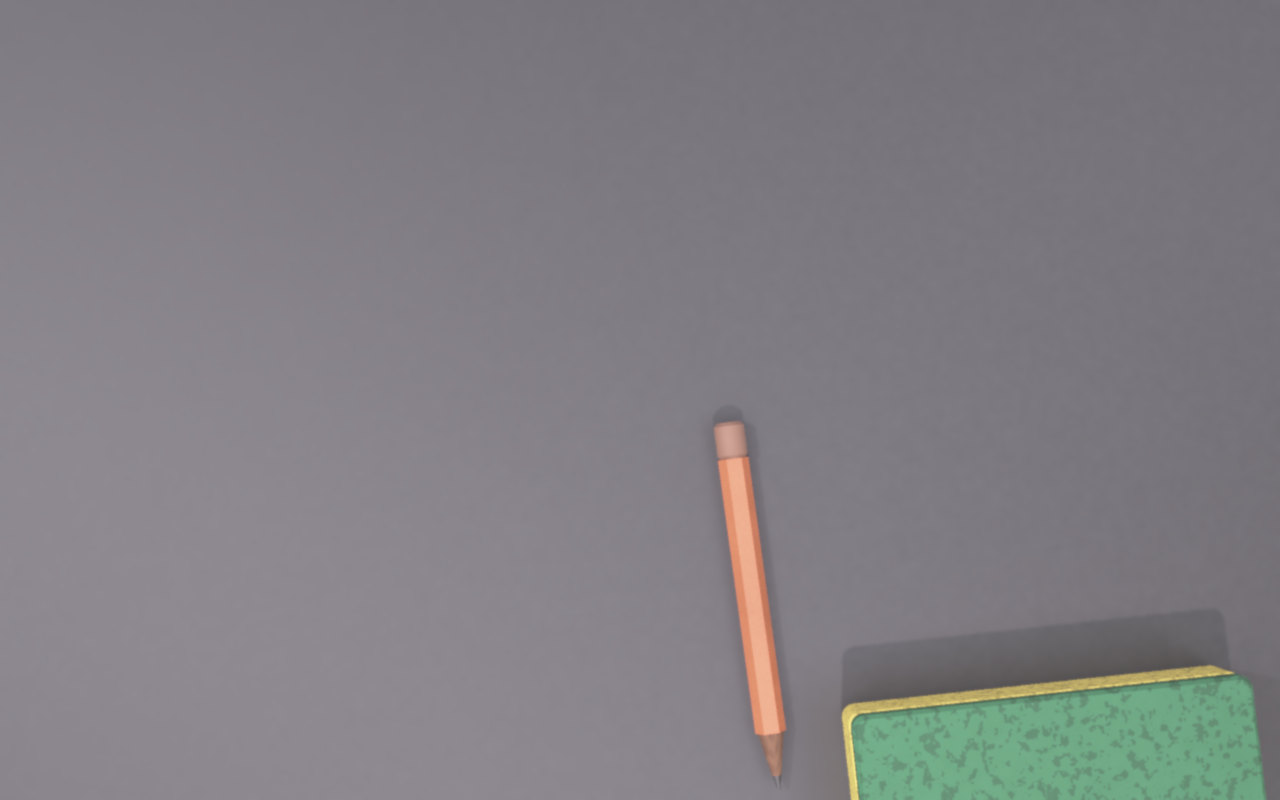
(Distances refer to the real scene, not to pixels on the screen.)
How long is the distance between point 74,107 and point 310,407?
0.347ft

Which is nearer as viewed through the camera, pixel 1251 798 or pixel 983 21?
pixel 1251 798

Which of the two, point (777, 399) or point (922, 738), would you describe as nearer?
point (922, 738)

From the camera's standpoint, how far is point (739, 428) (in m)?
0.430

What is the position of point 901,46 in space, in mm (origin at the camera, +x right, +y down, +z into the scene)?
(72, -98, 443)

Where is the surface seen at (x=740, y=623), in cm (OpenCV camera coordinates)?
(2.7, 6.0, 43.1)

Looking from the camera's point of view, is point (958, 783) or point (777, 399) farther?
point (777, 399)

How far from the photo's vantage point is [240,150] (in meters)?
0.442

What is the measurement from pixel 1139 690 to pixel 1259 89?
0.169m

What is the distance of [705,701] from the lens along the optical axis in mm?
434

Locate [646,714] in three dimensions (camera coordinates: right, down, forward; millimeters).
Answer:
(2, 85, 434)

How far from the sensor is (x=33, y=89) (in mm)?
443

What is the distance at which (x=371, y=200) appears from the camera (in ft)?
1.446

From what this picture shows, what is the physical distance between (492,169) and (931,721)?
0.618 feet

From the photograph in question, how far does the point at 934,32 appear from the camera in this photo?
443 millimetres

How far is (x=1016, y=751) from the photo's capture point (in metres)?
0.410

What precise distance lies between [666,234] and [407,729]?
5.98 inches

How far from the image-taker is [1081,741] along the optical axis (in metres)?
0.410

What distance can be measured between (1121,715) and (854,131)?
0.559ft

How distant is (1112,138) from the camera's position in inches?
17.37

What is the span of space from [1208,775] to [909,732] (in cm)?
7.7
